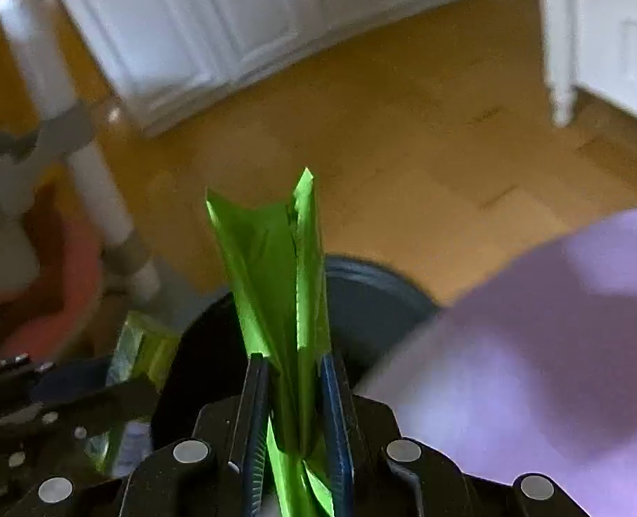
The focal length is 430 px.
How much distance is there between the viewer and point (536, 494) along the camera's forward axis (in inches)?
2.60

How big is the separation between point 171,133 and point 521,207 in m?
1.44

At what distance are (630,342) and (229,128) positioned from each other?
1607mm

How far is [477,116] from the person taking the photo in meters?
1.24

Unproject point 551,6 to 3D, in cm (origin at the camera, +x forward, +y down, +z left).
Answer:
(87.2, -64.9, -61.5)

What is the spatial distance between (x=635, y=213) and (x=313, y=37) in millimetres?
1887

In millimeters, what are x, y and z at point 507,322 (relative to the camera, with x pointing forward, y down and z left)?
(206, 32, -96)

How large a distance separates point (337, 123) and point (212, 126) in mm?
559

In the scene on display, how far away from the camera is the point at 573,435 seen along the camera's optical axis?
6.33 inches

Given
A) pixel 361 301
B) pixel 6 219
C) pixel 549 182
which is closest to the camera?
pixel 361 301

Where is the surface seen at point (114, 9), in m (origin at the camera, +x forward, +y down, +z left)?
(1.356, -0.978, 0.774)

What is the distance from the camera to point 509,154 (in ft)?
3.60

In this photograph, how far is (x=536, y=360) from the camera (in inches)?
7.42

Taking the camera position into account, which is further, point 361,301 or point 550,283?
point 361,301

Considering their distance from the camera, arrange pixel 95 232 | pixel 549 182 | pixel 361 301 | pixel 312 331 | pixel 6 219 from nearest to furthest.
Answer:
pixel 312 331, pixel 361 301, pixel 6 219, pixel 95 232, pixel 549 182

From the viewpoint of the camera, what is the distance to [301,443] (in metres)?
0.11

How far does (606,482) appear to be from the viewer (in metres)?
0.14

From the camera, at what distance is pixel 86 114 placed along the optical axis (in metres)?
0.64

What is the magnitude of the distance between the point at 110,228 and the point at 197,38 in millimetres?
1192

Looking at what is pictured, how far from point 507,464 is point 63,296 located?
0.66 meters

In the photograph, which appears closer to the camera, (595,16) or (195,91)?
(595,16)

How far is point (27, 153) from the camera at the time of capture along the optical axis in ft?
1.89

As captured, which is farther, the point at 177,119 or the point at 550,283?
the point at 177,119
